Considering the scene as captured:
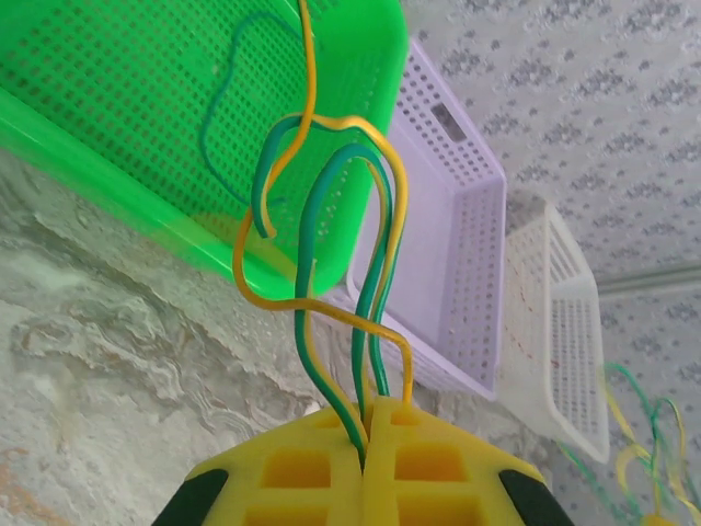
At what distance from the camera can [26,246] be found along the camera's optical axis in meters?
0.238

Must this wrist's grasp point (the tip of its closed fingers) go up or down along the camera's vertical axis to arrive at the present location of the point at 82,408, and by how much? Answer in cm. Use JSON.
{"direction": "down", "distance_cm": 4.8}

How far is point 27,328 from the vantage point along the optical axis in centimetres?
23.2

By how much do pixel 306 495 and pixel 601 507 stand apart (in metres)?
0.888

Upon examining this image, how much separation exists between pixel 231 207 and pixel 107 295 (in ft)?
0.374

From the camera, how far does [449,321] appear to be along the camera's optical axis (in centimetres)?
54.2

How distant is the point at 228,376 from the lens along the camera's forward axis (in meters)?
0.317

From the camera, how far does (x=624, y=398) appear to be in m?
0.788

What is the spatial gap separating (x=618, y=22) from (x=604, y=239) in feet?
1.396

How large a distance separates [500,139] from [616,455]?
59.3 cm

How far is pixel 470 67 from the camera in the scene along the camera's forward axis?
539 mm

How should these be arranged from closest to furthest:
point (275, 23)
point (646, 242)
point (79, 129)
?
1. point (79, 129)
2. point (275, 23)
3. point (646, 242)

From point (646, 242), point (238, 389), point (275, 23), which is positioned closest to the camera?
point (238, 389)

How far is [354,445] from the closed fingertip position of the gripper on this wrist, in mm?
23

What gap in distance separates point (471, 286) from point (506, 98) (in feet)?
0.836

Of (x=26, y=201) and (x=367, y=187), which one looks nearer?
(x=26, y=201)

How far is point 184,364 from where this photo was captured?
11.58 inches

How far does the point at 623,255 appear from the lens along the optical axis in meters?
0.818

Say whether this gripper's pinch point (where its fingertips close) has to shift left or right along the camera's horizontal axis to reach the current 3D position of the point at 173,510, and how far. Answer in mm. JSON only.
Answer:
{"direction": "left", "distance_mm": 25}

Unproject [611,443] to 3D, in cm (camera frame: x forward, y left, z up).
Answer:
(76.7, -46.2, -32.4)

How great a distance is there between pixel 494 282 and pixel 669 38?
328mm

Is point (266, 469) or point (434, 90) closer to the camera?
point (266, 469)

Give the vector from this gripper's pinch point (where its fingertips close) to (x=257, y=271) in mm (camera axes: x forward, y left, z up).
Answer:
(143, 55, 31)

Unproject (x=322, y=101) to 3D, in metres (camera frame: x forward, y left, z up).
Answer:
(0.426, 0.033, 0.161)

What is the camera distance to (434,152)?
1.979ft

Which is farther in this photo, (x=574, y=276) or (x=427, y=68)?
(x=574, y=276)

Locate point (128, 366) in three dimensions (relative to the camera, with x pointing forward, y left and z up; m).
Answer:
(0.266, 0.142, -0.064)
